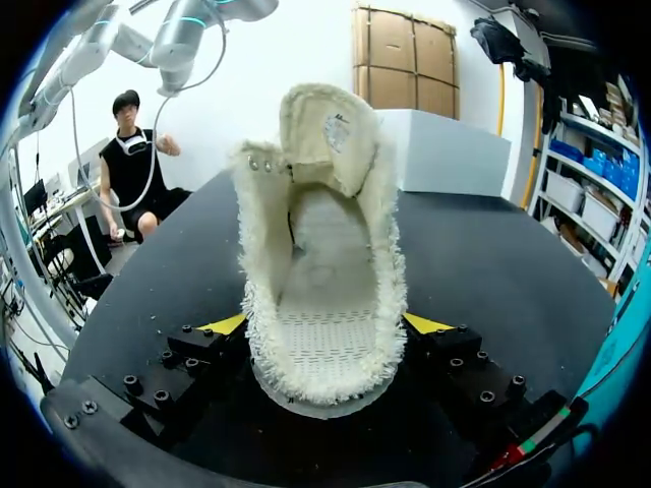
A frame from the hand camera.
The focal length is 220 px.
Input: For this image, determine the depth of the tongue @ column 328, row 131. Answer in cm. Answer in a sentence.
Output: From where the picture was taken, the tongue @ column 328, row 131 is about 15.4 cm away.
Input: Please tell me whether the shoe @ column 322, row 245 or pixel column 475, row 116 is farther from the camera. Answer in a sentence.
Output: Of the pair the shoe @ column 322, row 245 and pixel column 475, row 116, the one farther out is pixel column 475, row 116.
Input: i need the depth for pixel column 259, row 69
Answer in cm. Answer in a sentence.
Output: Pixel column 259, row 69 appears at a camera distance of 105.3 cm.
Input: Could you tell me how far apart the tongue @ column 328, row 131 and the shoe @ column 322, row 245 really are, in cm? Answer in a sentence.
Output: The Euclidean distance from the tongue @ column 328, row 131 to the shoe @ column 322, row 245 measures 9.2 cm.
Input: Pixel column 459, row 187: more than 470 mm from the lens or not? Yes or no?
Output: no
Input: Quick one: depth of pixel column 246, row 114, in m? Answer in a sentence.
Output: Measured from the camera, pixel column 246, row 114 is 1.218 m away.
